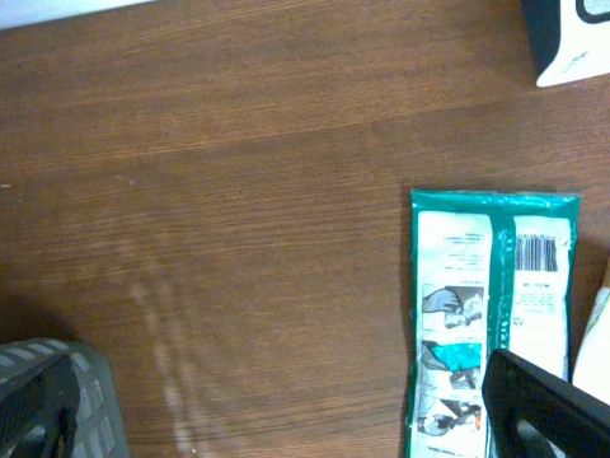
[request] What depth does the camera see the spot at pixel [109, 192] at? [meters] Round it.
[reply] 0.38 meters
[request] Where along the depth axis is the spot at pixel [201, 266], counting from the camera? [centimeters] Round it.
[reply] 38 centimeters
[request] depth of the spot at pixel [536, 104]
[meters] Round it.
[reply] 0.38 meters
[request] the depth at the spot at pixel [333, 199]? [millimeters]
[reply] 377 millimeters
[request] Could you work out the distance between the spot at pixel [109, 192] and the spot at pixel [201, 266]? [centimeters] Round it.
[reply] 11 centimeters
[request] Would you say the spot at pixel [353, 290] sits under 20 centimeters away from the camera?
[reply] no
